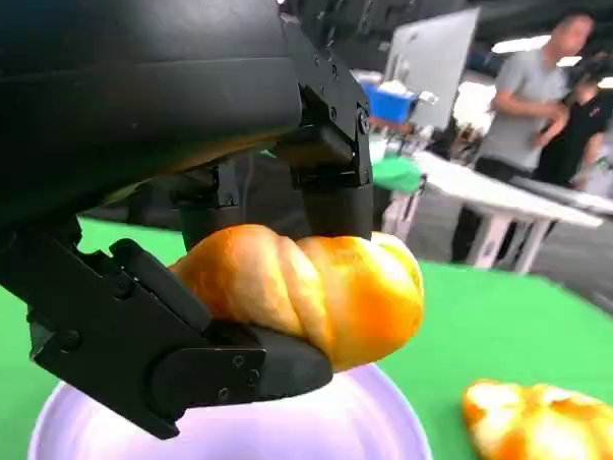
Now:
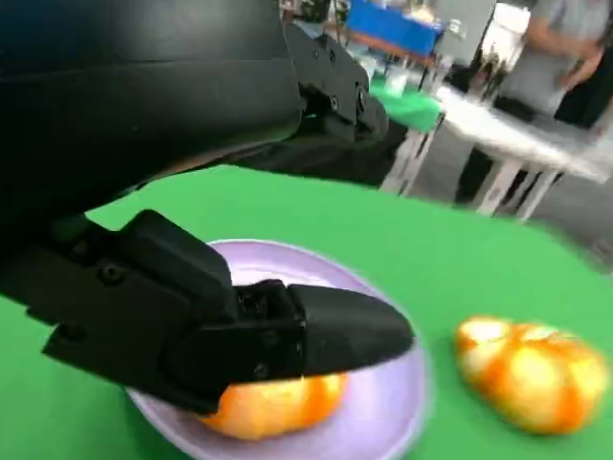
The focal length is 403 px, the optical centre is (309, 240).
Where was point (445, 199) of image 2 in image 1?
[440, 259]
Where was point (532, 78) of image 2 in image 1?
[506, 141]
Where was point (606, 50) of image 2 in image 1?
[571, 109]
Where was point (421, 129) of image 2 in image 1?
[406, 192]
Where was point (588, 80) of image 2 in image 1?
[559, 136]
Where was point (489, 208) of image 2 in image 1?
[485, 263]
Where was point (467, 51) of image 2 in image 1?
[440, 119]
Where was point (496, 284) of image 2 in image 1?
[502, 340]
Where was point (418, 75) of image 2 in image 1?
[397, 145]
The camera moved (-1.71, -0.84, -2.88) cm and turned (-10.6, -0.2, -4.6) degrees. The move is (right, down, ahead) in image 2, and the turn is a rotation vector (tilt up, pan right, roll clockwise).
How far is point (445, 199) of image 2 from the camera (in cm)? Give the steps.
Same point in image 1: (440, 259)
Lens distortion: small
Corrected for the turn = (440, 259) rotated by (10.6, 0.2, 4.6) degrees = (443, 195)
Disparity in y = 195 − 199 = -4 px, too small to triangulate
Depth ≈ 273.8 cm
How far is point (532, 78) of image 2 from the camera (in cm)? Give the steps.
Same point in image 1: (506, 141)
Lens distortion: small
Corrected for the turn = (506, 141) rotated by (10.6, 0.2, 4.6) degrees = (531, 75)
Disparity in y = 75 − 78 = -3 px, too small to triangulate
Depth ≈ 261.8 cm
